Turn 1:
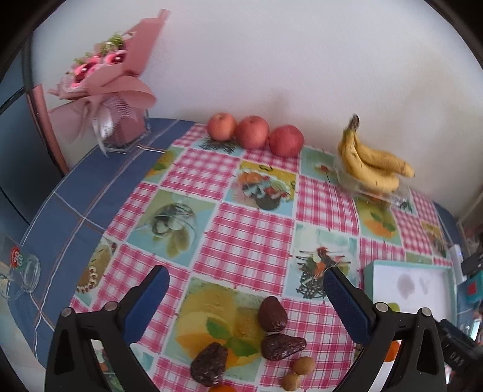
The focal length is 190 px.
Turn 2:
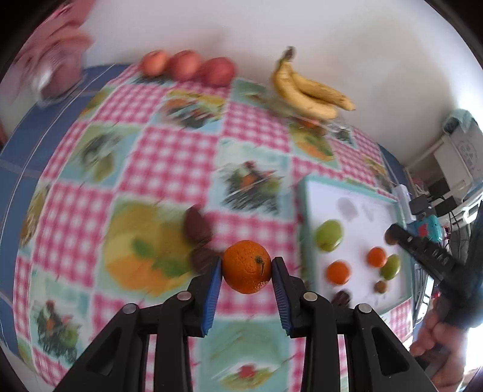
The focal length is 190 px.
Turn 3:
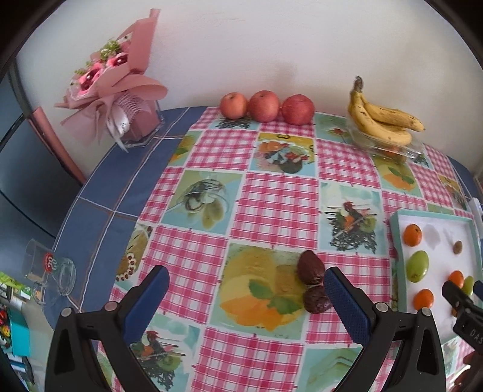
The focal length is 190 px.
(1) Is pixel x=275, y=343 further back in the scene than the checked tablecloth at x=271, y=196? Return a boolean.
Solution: false
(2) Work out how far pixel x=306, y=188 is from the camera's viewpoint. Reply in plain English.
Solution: Looking through the camera, pixel x=306, y=188 is about 28.9 centimetres away.
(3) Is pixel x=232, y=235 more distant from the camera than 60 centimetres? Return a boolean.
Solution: false
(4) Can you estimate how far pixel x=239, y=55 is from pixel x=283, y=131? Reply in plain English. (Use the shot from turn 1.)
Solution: In the real scene, pixel x=283, y=131 and pixel x=239, y=55 are separated by 22.5 centimetres, point to point.
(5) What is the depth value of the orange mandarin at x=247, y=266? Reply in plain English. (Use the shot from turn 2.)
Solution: Along the camera's viewing axis, the orange mandarin at x=247, y=266 is 10.6 centimetres out.
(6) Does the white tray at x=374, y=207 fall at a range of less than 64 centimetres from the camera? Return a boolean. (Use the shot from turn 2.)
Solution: true
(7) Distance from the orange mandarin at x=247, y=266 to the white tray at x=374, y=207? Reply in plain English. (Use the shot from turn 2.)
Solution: A string stretched from the white tray at x=374, y=207 to the orange mandarin at x=247, y=266 would measure 37.0 centimetres.
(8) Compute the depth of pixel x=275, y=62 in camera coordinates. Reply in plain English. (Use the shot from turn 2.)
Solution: Looking through the camera, pixel x=275, y=62 is about 34.6 centimetres away.
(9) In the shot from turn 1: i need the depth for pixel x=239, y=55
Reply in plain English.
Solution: From where the picture was taken, pixel x=239, y=55 is about 32.1 centimetres away.
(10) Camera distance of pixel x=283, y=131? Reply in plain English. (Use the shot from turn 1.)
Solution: Looking through the camera, pixel x=283, y=131 is about 36.5 centimetres away.
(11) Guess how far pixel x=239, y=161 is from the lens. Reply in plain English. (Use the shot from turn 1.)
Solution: The z-distance from the camera to pixel x=239, y=161 is 36.9 centimetres.
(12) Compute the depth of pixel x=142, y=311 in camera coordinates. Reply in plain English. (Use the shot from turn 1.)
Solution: The depth at pixel x=142, y=311 is 6.8 centimetres.
